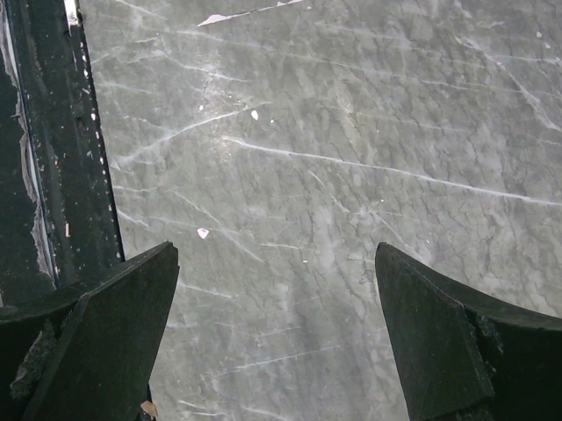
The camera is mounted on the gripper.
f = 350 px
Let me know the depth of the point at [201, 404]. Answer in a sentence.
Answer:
The distance from the camera to the point at [201, 404] is 29.0 centimetres.
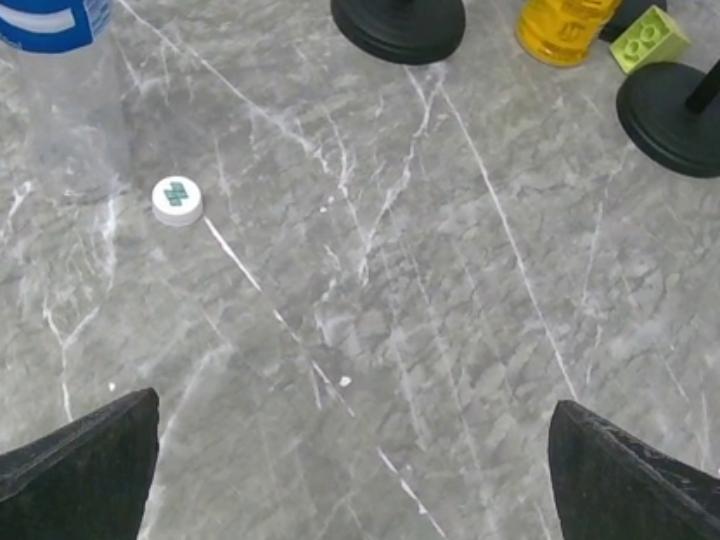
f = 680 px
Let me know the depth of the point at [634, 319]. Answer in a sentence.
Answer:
The distance from the camera to the point at [634, 319] is 45.3 centimetres.
